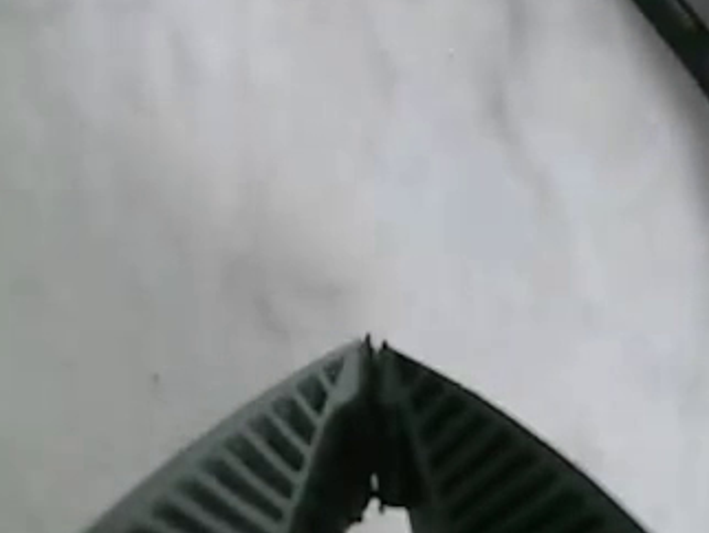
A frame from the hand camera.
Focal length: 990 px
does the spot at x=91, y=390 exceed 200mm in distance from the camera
no
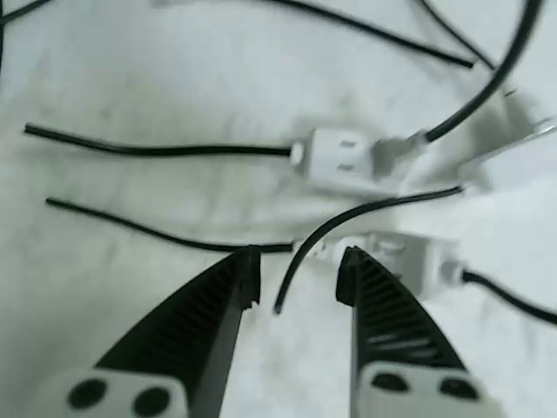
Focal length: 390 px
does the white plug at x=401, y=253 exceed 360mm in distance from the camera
no
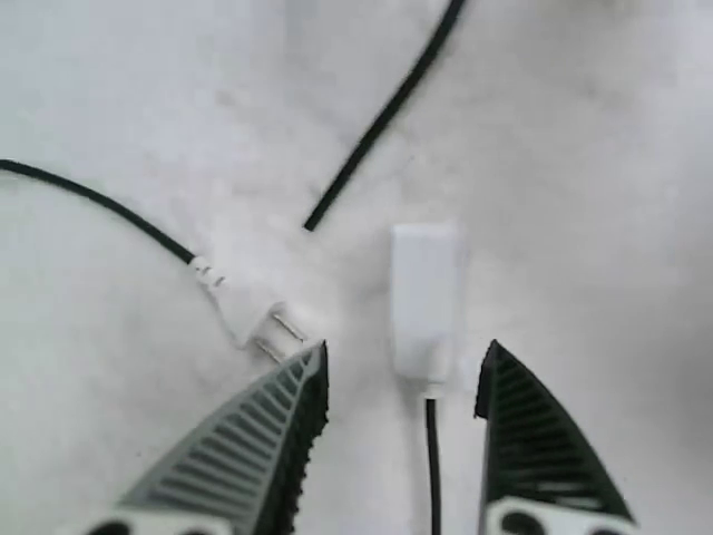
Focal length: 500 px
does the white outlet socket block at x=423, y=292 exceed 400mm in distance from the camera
no
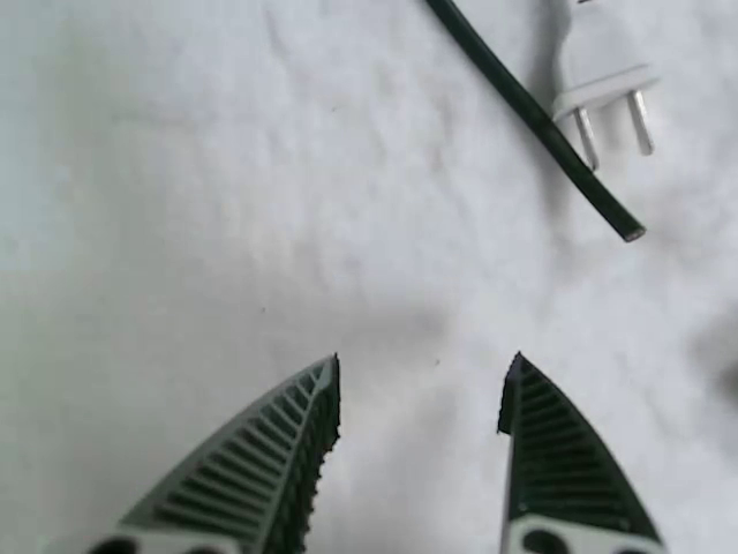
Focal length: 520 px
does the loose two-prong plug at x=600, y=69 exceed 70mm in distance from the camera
yes
